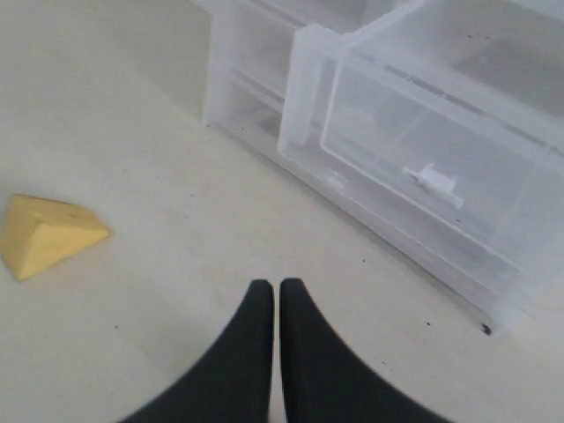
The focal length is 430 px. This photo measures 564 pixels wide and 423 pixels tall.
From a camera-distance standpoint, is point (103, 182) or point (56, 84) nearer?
point (103, 182)

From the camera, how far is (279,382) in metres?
0.10

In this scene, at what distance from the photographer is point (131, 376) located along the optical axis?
0.26 meters

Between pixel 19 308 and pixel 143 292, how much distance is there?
0.246ft

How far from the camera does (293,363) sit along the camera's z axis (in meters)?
0.08

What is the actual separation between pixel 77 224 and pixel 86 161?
10.5 cm

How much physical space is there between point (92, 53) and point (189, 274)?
37.3 centimetres

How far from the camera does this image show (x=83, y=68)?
523 mm

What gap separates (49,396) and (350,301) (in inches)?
8.32

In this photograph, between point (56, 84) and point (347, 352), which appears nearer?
point (347, 352)

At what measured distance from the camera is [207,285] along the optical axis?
32.5cm

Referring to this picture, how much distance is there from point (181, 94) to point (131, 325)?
1.048 ft

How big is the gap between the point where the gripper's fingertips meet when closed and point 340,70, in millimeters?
129

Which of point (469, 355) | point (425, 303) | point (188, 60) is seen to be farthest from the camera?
point (188, 60)

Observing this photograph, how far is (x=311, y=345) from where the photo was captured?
0.08 m

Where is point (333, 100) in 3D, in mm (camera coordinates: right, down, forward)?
(27, -47, 219)

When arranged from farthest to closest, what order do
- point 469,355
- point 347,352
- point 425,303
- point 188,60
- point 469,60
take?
point 188,60 > point 425,303 > point 469,355 > point 469,60 > point 347,352

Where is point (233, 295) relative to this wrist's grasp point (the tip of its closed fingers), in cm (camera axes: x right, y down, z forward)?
(-3.5, 4.4, 20.3)

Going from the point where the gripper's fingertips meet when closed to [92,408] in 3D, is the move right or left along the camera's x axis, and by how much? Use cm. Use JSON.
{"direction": "left", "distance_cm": 10.4}

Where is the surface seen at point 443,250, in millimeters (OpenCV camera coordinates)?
(138, 49, 370)

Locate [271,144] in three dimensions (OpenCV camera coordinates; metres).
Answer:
(-0.009, -0.050, 0.447)

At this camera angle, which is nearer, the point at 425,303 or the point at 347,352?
the point at 347,352

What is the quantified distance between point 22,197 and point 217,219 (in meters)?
0.15

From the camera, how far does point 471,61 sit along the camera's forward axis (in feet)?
0.99

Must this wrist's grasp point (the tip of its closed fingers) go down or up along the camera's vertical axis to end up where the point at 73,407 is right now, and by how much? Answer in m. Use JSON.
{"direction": "down", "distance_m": 0.087}

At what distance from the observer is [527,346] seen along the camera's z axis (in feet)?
1.15

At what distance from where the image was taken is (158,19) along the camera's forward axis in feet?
2.28
